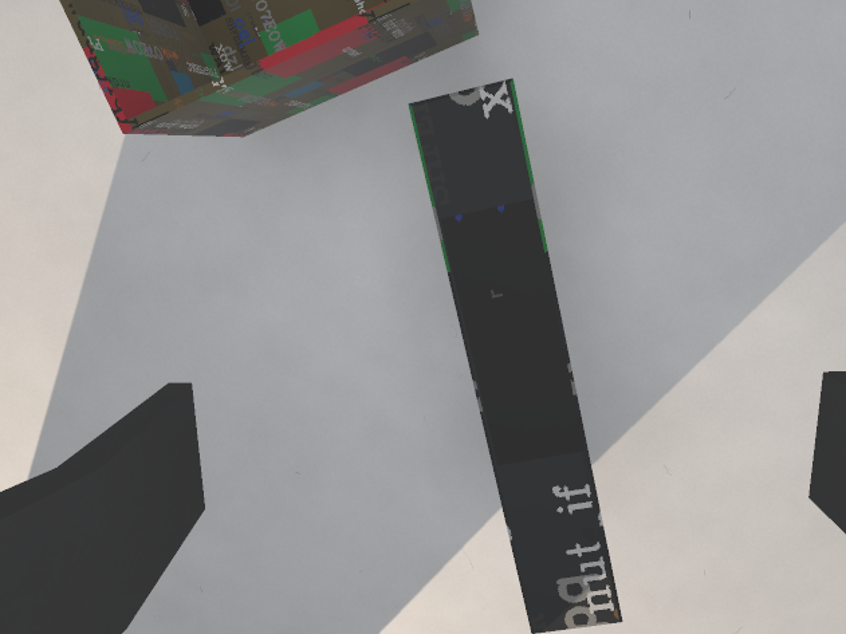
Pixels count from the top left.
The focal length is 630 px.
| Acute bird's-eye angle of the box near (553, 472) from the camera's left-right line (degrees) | 76 degrees |
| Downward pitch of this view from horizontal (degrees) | 73 degrees |
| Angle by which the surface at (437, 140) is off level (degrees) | 0 degrees |
